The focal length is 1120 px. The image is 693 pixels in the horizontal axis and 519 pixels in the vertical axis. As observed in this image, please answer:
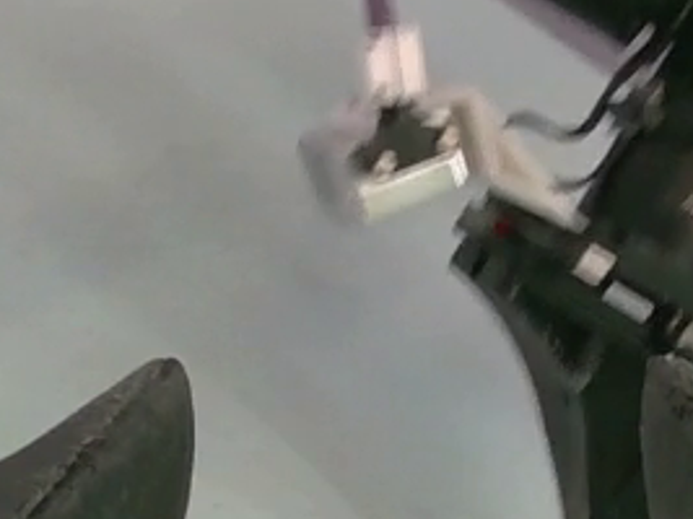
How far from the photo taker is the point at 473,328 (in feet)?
1.661

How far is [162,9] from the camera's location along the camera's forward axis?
2.018 feet

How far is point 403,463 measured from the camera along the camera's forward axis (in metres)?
0.435

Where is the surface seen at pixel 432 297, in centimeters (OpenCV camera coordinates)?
(4.1, 1.7, 51.3)

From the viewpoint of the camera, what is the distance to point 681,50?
31.8 centimetres

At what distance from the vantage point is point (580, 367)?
0.320m

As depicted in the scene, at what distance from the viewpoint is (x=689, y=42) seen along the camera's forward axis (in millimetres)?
316

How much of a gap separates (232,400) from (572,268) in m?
0.169

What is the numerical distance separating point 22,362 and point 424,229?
0.705ft

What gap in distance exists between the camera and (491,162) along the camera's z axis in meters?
0.306

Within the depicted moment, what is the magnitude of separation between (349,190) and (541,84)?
1.430 ft

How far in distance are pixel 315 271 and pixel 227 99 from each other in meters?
0.122

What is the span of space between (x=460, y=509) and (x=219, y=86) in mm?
262

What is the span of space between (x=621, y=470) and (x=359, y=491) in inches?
4.60

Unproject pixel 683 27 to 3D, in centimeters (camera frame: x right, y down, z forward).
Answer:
(9.9, -6.8, 31.9)

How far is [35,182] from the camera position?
0.480 meters

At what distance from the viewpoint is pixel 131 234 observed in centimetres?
47.6

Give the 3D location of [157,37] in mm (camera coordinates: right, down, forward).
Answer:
(-98, -117, 594)
